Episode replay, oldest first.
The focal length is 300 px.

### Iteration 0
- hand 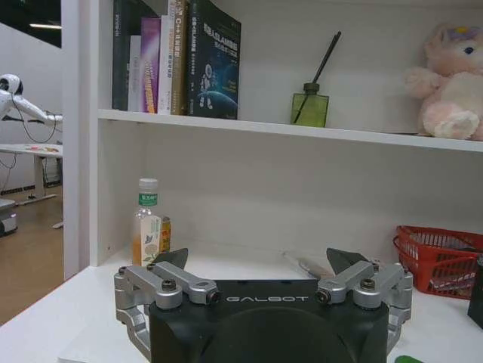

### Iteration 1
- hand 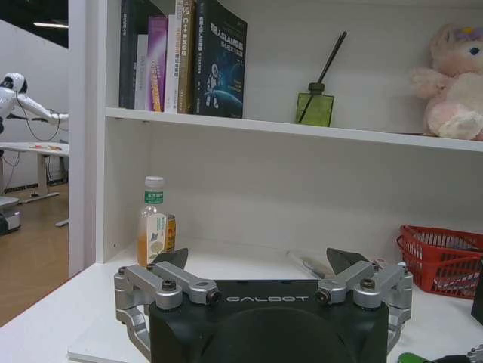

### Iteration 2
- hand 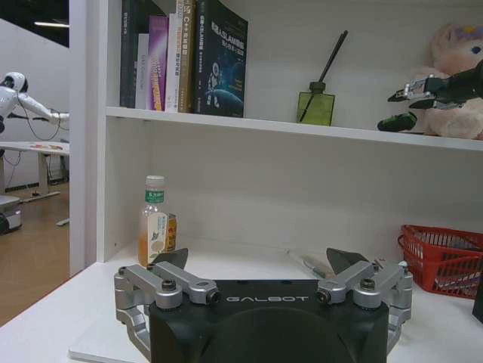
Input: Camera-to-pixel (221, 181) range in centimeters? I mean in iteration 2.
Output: 82.3 cm
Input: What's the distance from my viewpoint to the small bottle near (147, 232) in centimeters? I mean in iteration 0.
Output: 62.7 cm
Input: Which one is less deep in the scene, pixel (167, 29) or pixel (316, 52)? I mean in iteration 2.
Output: Pixel (167, 29)
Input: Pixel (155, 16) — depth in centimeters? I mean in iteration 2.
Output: 61.0 cm
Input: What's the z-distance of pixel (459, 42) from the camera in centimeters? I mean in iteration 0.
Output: 64.3 cm
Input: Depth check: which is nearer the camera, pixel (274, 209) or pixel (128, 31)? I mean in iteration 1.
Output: Pixel (128, 31)
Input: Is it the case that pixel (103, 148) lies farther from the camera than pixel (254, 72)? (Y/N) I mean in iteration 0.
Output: N
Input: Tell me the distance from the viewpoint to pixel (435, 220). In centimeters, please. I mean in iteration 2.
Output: 77.7 cm
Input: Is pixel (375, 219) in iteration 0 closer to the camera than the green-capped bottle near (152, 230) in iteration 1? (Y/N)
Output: N
